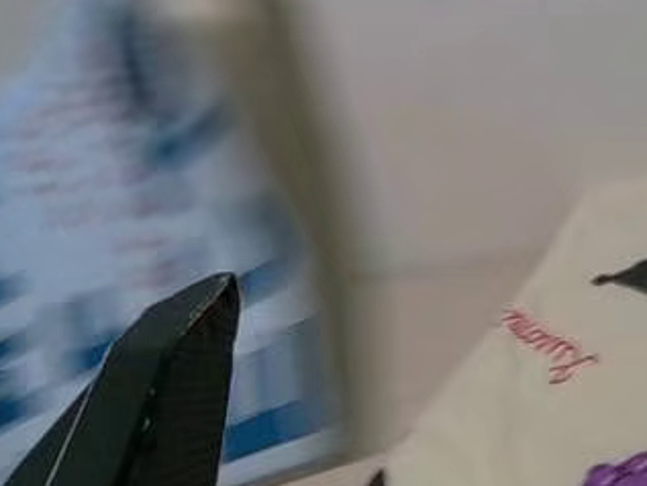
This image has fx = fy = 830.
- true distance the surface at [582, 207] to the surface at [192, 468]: 92.1 cm
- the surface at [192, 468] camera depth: 9.0 cm
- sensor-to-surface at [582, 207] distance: 95.1 cm
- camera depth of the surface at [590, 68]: 85.3 cm
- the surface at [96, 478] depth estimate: 7.6 cm
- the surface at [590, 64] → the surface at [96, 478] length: 85.7 cm
